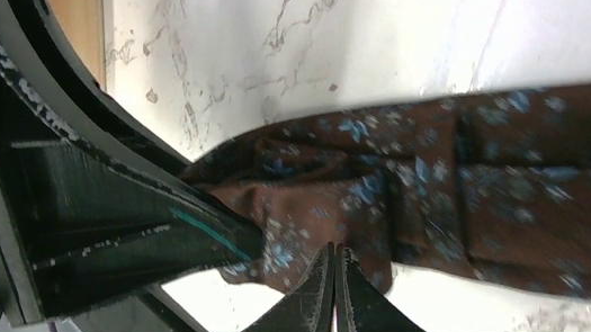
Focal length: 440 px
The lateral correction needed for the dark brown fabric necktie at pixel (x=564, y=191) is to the right.
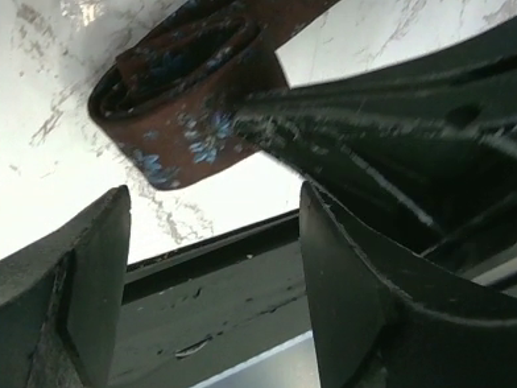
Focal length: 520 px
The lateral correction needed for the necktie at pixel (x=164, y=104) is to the left.
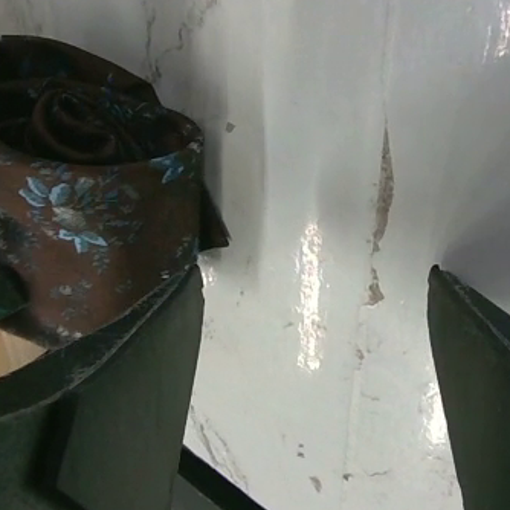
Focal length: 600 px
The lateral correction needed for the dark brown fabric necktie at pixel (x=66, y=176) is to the left.
